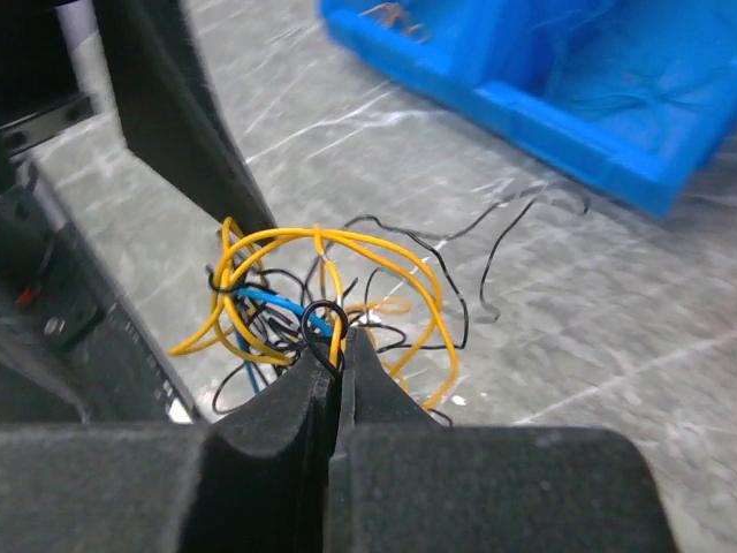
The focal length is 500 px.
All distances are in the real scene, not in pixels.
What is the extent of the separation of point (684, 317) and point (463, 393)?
139 mm

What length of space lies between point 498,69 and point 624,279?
0.16 meters

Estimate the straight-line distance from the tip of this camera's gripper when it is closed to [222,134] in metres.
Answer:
0.07

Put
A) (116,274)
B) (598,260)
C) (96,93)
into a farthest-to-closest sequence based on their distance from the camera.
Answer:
(96,93), (116,274), (598,260)

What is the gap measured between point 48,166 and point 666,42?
1.860ft

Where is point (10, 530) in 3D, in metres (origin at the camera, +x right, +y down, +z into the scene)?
(-0.021, 0.015, 0.029)

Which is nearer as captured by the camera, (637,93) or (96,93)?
(637,93)

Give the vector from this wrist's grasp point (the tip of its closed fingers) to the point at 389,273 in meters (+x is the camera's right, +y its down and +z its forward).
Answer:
(0.023, -0.020, 0.207)

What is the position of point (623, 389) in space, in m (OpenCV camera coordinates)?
(0.148, 0.066, 0.290)

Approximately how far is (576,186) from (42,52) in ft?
1.03

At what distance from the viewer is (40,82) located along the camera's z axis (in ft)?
0.54

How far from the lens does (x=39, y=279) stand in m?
0.42

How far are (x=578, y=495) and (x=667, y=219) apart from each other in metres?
0.35

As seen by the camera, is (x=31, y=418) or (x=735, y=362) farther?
(x=31, y=418)

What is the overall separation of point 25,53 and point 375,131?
286 mm

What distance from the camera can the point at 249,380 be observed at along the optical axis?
0.35m

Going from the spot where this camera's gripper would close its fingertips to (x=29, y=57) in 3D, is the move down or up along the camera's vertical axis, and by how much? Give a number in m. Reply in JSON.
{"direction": "up", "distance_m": 0.089}

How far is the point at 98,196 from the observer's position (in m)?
0.46

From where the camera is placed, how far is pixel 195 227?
0.42m

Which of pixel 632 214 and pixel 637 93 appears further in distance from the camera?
pixel 637 93

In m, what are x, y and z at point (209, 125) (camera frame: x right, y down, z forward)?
(-0.048, -0.045, 0.149)

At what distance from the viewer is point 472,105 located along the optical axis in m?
0.35

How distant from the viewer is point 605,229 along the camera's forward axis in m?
0.33

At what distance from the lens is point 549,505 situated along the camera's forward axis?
0.098ft

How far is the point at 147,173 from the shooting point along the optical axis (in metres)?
0.46

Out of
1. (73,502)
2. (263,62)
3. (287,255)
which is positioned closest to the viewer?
(73,502)

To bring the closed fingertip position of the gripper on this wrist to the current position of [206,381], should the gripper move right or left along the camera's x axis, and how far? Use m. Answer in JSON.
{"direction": "left", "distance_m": 0.109}
